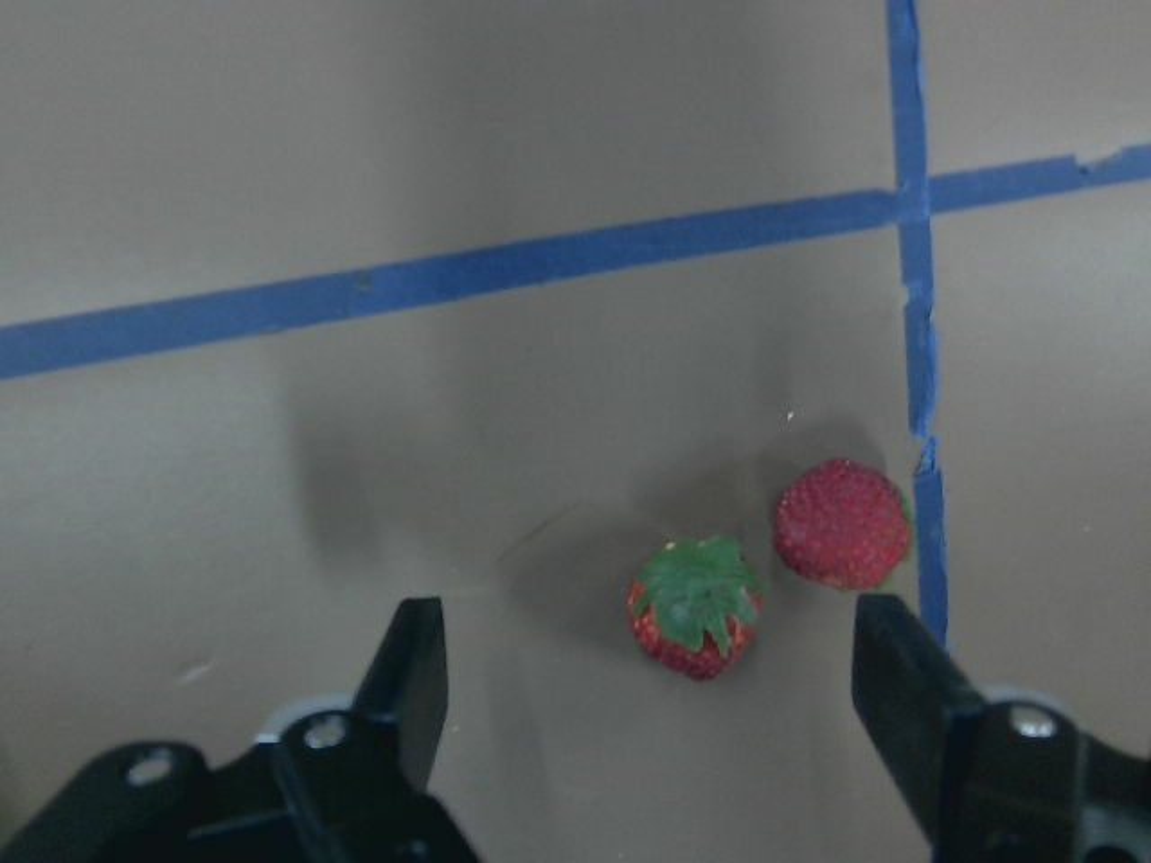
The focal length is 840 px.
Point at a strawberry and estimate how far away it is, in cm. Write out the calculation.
Position in the image: (693, 601)
Edges: (648, 653), (741, 561)
Size in the image = √((741 - 648)² + (653 - 561)²) = 131 px
True size ≈ 3.0 cm
Distance = focal length × true size / size in the image = 840 × 3.0 / 131 = 19.2 cm
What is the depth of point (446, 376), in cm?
18.6
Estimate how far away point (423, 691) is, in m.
0.136
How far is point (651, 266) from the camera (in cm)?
19.6
